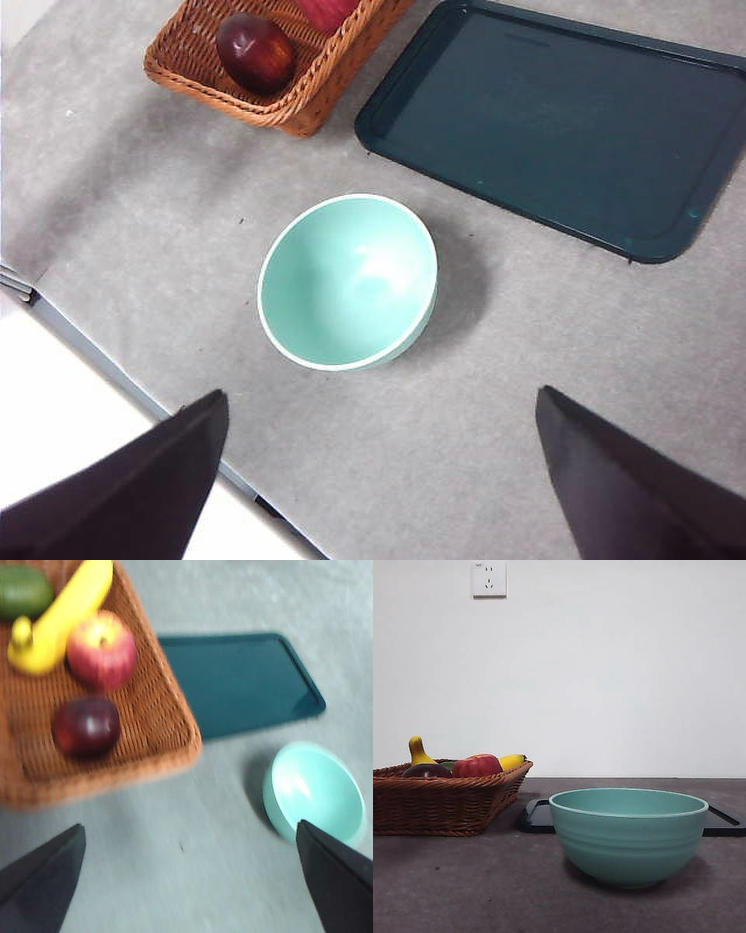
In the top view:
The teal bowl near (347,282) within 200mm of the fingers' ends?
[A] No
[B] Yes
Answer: A
